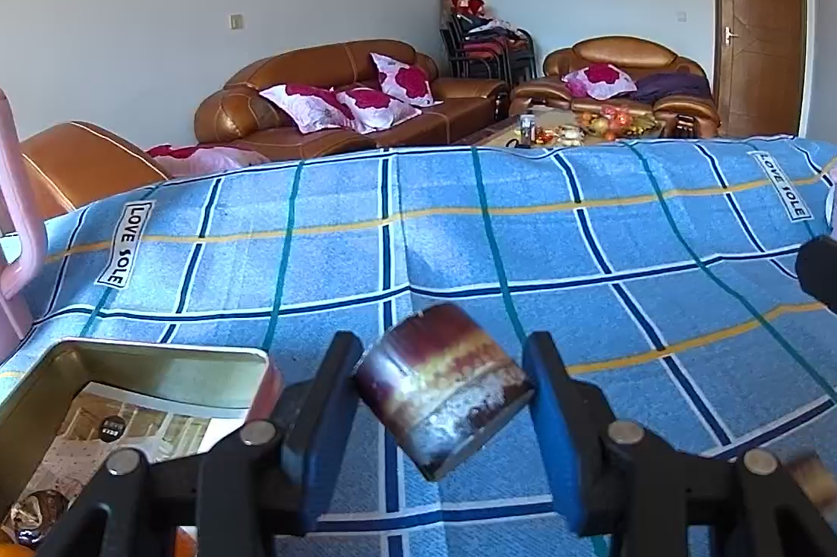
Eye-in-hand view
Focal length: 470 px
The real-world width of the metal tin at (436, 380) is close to 0.030m.
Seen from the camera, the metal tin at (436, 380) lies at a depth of 0.092m.
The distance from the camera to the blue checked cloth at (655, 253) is 0.328m.
